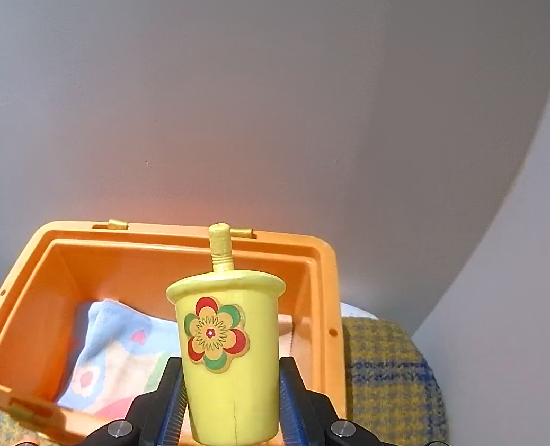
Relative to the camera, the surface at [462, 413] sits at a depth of 28.4 cm.
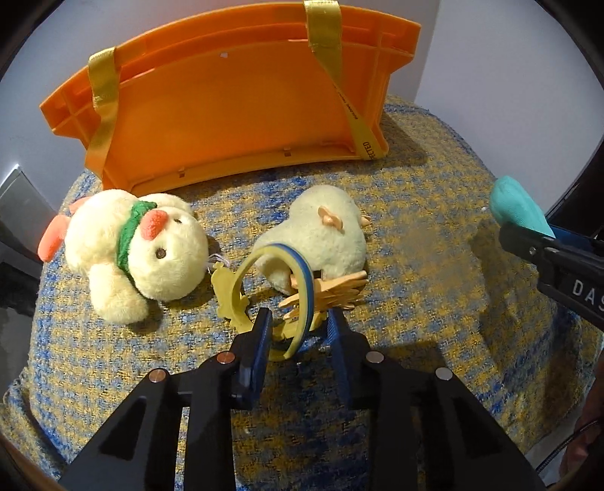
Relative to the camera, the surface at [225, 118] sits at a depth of 15.0 cm.
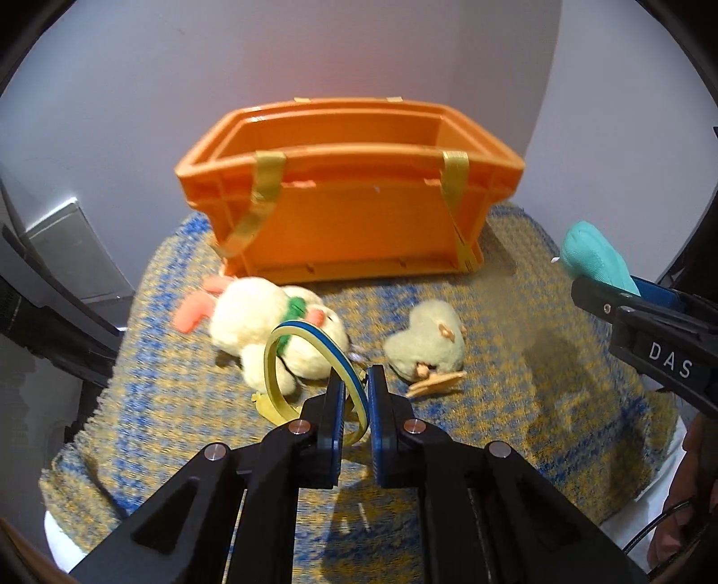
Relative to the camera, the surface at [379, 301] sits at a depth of 27.9 cm.
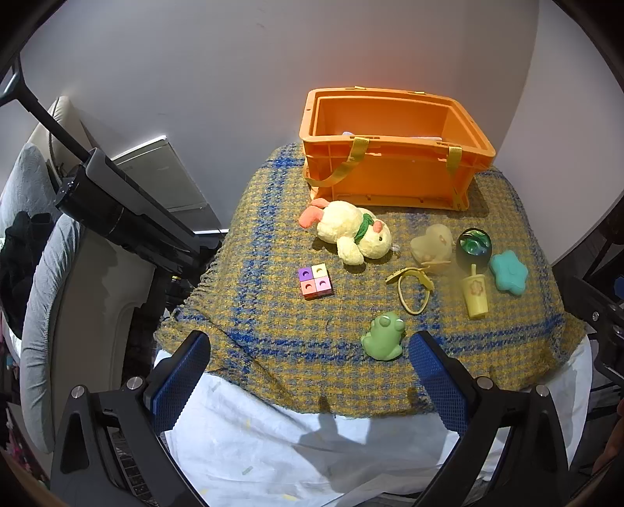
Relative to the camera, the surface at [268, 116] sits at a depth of 45.2 cm.
